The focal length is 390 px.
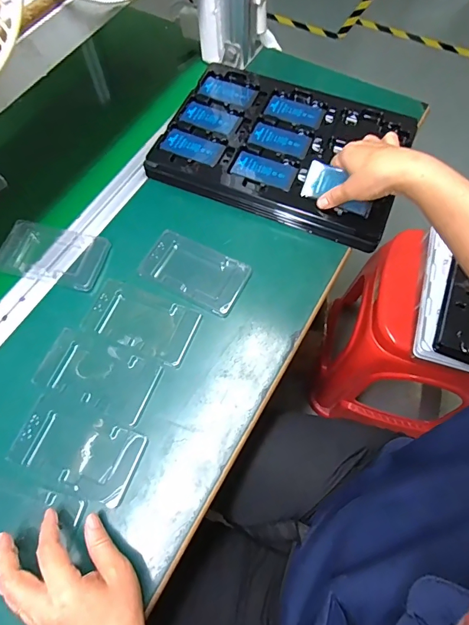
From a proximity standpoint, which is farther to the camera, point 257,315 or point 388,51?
point 388,51

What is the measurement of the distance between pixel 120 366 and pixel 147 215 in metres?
0.208

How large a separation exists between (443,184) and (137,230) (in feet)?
1.173

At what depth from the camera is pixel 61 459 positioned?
1.342ft

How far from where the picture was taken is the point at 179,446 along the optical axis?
0.415 meters

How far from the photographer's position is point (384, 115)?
569 millimetres

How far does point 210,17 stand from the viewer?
593 mm

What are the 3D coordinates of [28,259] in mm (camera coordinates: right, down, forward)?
(-264, -69, 506)

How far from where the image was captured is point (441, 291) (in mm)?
642

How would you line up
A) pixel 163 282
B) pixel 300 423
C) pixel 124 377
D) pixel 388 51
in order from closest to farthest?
1. pixel 124 377
2. pixel 163 282
3. pixel 300 423
4. pixel 388 51

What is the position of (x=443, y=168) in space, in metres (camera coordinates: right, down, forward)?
(0.208, -0.144, 0.392)

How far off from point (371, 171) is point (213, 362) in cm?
27.0

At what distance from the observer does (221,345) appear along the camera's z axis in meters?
0.463

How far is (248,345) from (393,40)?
1996 millimetres

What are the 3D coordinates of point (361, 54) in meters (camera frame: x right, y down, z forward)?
(0.602, -1.227, 1.870)

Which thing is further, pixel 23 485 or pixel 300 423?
pixel 300 423

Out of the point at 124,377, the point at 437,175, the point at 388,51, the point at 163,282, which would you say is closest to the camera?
the point at 437,175

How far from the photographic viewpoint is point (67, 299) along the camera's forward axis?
1.566 ft

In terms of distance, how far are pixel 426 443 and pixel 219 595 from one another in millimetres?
351

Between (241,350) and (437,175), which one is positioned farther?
(241,350)

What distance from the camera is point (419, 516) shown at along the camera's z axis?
24.0cm

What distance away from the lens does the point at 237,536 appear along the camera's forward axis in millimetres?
548

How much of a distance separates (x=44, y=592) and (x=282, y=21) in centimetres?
218.8
